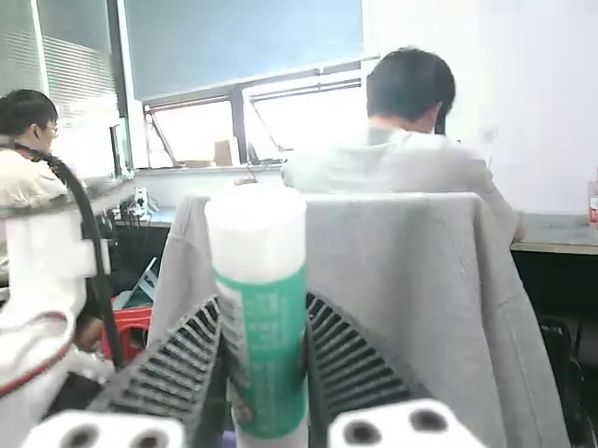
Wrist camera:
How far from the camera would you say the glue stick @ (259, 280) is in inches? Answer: 3.7
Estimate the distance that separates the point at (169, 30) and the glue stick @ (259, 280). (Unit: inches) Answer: 121.6
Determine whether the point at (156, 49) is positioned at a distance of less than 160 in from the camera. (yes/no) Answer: yes
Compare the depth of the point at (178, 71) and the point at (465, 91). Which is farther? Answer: point at (178, 71)
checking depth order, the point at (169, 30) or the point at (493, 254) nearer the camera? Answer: point at (493, 254)
